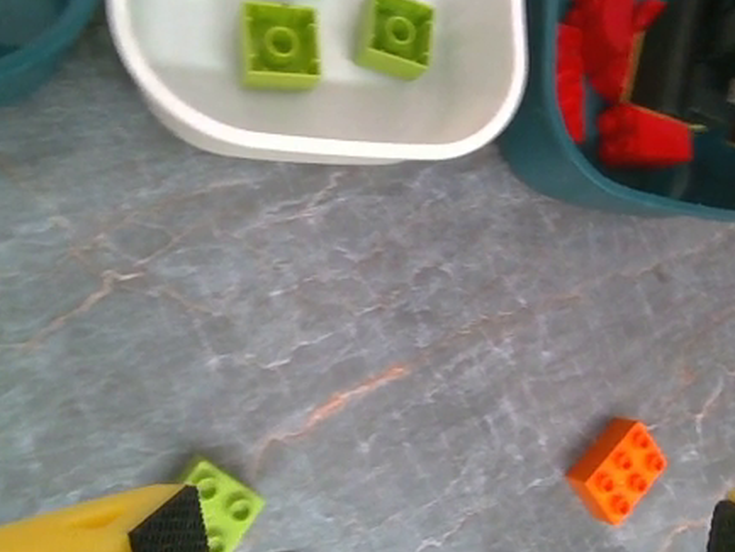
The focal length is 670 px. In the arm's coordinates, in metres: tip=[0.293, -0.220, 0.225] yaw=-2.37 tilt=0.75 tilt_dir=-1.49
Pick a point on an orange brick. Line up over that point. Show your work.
Orange brick: pixel (622, 467)
Spot straight below the gripper: (204, 406)
Error right in the image ≈ 0.206 m
Error up in the image ≈ -0.042 m
Image right, in the arm's axes = (cos(yaw), sin(yaw)) = (cos(-2.37), sin(-2.37)) = (-0.717, -0.697)
Image up, in the arm's axes = (-sin(yaw), cos(yaw)) = (0.697, -0.717)
Move = error right × image right + error up × image up = 0.206 × (-0.717, -0.697) + (-0.042) × (0.697, -0.717) = (-0.177, -0.113) m
Goal = tip + move = (0.293, -0.220) + (-0.177, -0.113) = (0.116, -0.333) m
Length of the move = √((-0.177)² + (-0.113)²) = 0.210 m
Lined up before moving (within 0.02 m)? 0.210 ≥ 0.02, so no
